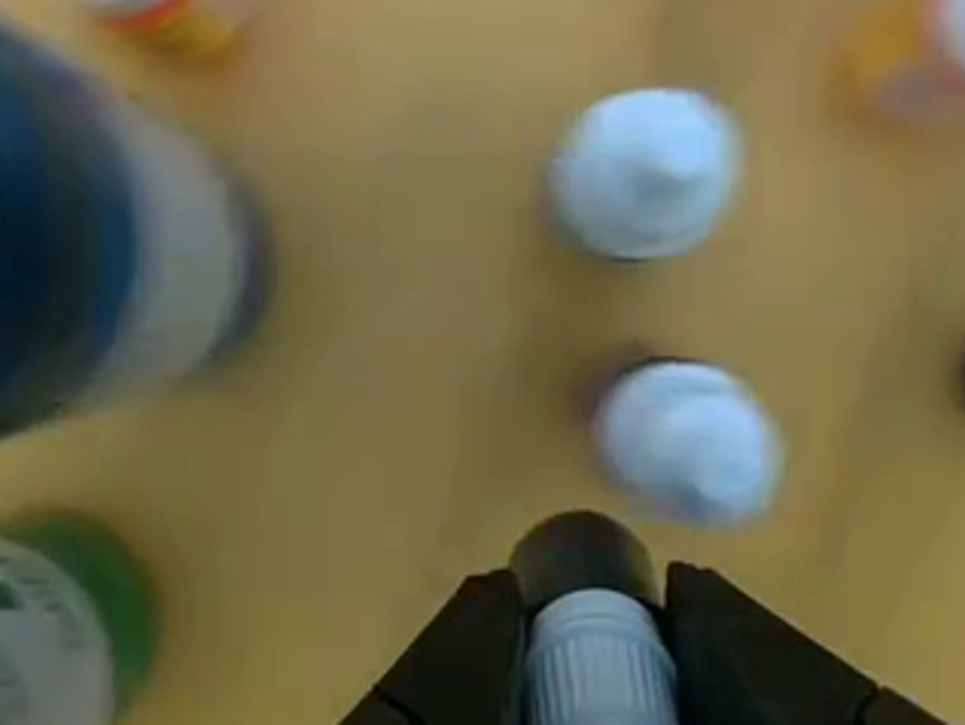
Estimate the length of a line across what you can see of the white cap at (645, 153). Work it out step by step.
Real size ≈ 1.9 cm
Endpoints: (645, 89), (645, 257)
Size in the image = 257 − 89 = 168 px
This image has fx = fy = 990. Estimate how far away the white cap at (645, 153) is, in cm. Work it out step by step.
Distance from the camera = focal length × real size / size in the image = 990 × 1.9 / 168 = 11.2 cm
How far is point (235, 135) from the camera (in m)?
0.141
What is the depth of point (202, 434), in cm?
14.4
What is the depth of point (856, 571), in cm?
15.2
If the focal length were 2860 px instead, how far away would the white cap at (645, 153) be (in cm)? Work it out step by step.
Distance from the camera = focal length × real size / size in the image = 2860 × 1.9 / 168 = 32.3 cm
